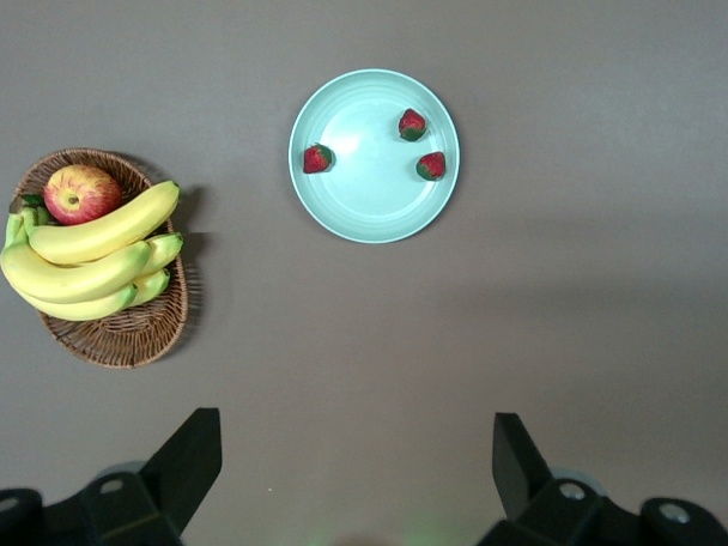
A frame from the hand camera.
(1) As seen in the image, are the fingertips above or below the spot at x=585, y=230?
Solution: The fingertips appear below the spot at x=585, y=230 in the image.
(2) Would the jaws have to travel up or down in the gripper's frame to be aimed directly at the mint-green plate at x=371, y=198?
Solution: It's up in the gripper's frame.
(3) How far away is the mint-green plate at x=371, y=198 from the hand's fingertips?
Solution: 42.8 cm, roughly.
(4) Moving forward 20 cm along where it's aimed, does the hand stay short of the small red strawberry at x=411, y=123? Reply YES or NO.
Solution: YES
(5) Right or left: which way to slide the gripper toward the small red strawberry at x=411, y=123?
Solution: The answer is right.
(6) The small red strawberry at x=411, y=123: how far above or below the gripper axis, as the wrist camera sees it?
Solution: 18.7 cm up relative to the gripper axis.
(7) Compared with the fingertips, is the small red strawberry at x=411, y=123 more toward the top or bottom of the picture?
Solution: The small red strawberry at x=411, y=123 is closer to the top edge than the fingertips.
